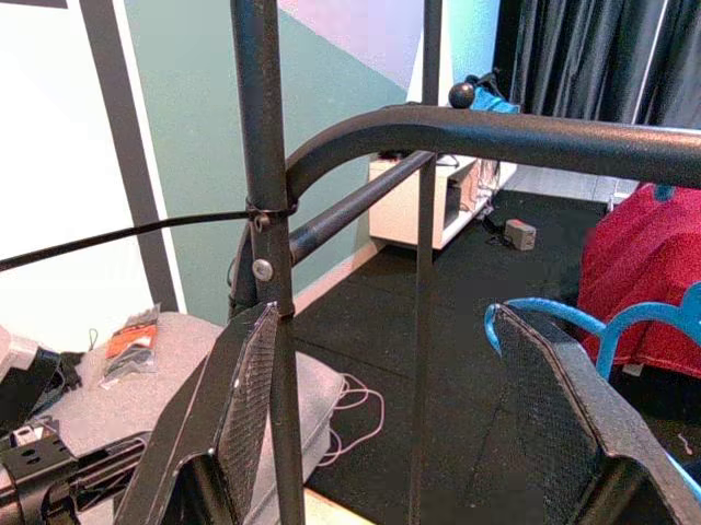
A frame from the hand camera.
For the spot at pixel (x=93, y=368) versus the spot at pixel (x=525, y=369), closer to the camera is the spot at pixel (x=525, y=369).
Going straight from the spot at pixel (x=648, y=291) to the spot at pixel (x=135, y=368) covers 1.23 metres.
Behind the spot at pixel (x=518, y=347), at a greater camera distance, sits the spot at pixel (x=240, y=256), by 0.11 metres.
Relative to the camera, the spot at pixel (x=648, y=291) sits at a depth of 1.14 metres.
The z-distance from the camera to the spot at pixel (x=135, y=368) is 0.86 metres.
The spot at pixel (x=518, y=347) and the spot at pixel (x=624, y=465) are 0.03 metres apart.
